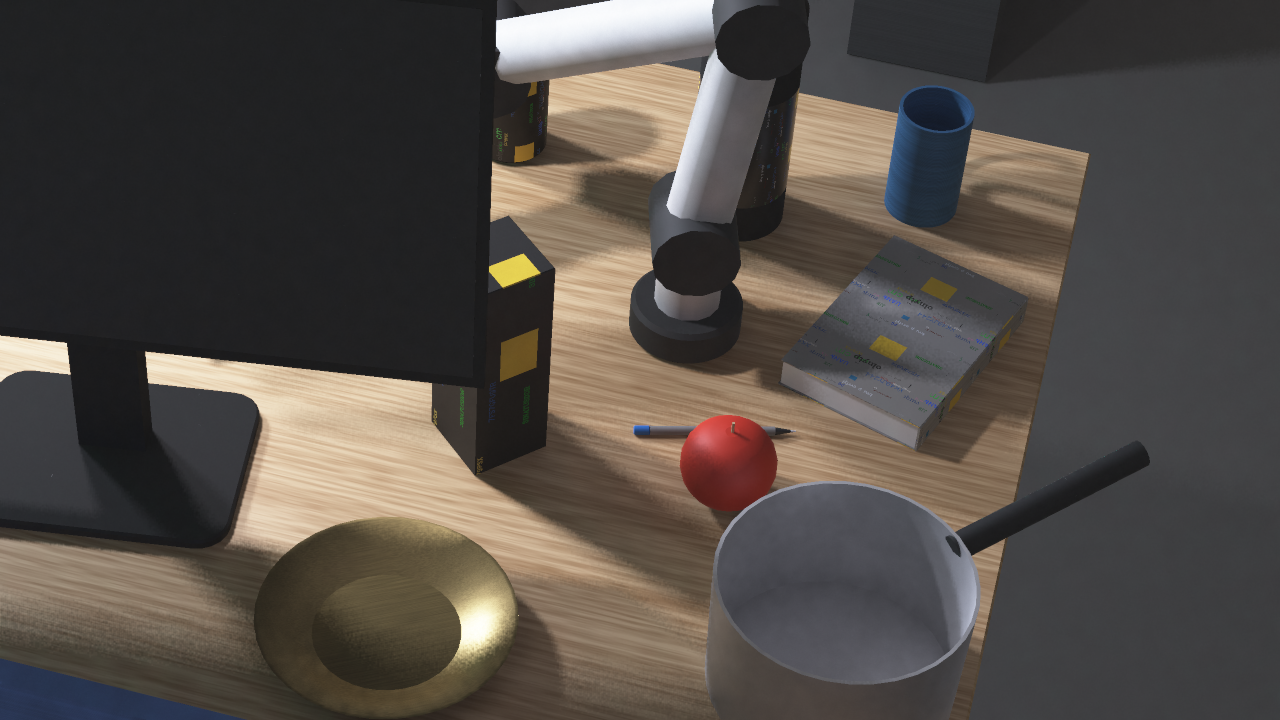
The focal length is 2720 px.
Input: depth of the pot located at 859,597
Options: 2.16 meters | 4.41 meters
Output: 2.16 meters
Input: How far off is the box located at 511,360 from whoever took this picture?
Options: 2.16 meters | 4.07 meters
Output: 2.16 meters
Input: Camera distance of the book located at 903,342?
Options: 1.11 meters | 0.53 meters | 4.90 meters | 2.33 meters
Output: 2.33 meters
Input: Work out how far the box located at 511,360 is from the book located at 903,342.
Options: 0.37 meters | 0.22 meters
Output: 0.37 meters
